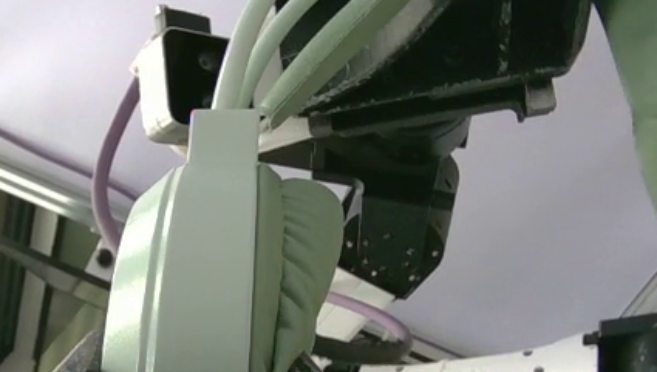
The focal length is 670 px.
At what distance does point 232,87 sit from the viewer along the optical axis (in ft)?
0.51

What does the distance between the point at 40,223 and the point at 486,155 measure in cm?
329.4

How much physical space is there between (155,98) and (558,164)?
0.55 metres

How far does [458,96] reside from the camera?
0.25m

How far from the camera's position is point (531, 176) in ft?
2.42

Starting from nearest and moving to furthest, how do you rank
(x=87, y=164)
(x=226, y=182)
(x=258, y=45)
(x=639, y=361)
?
1. (x=226, y=182)
2. (x=258, y=45)
3. (x=639, y=361)
4. (x=87, y=164)

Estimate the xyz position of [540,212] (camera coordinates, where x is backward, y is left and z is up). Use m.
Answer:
(-0.753, -0.218, -0.030)

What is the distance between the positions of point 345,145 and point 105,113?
1.814ft

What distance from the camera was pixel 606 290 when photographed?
0.78 meters

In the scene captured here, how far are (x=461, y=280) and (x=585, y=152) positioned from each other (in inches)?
7.57

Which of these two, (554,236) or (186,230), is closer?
(186,230)

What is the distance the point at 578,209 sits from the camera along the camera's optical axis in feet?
2.44

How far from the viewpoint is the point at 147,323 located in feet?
0.36

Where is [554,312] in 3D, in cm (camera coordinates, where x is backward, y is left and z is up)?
(-80.0, -25.1, -14.6)

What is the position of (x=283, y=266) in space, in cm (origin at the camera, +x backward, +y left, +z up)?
(-12.9, 0.9, -1.6)

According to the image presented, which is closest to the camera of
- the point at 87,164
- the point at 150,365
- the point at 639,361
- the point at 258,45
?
the point at 150,365

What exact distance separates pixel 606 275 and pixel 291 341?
72.1cm

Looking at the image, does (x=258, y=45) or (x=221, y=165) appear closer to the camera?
(x=221, y=165)

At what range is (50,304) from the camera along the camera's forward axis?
3.49 meters

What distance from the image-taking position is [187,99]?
25.8 centimetres

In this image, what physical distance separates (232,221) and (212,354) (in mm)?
25

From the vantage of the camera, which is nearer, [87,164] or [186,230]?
[186,230]

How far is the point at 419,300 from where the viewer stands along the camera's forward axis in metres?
0.82
